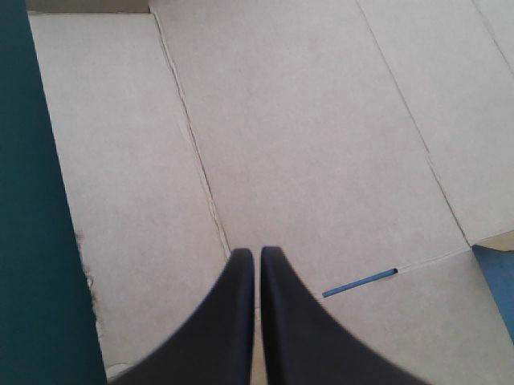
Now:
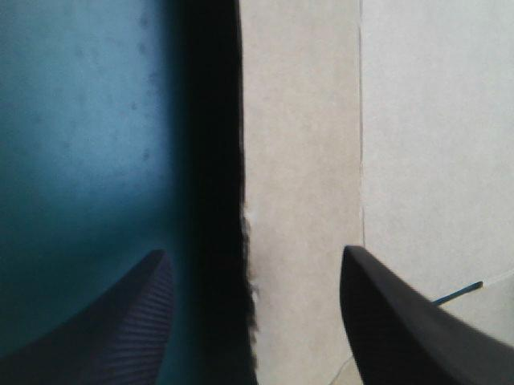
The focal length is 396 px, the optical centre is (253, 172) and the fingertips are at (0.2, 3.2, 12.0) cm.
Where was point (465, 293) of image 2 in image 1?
[370, 281]
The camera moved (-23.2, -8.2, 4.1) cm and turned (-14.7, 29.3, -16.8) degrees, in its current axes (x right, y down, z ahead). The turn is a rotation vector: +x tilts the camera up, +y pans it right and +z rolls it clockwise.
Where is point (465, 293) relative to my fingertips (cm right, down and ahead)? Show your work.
Match in image 1: (370, 281)
Lens distortion: small
Without the rotation = (370, 281) rotated by (14.7, -29.3, 16.8) degrees = (144, 174)
Disparity in x = 144 − 465 = -321 px
Pixels from centre = 144 − 253 = -109 px
Depth = (focal length × move right − pixels from centre × move ahead) / disparity = (396 × (-23.2) − (-109) × 4.1) / (-321) = (-9187.2 − (-446.9)) / (-321) = -8740.3 / (-321) = 27.2 cm
Right of the camera ≈ 14.3 cm
Down from the camera ≈ 8.2 cm
Offset = (right, down, depth) − fingertips = (14.3, 8.2, 27.2) − (0.2, 3.2, 12.0) = (14.1, 5.0, 15.2) cm
Between the fingers? no
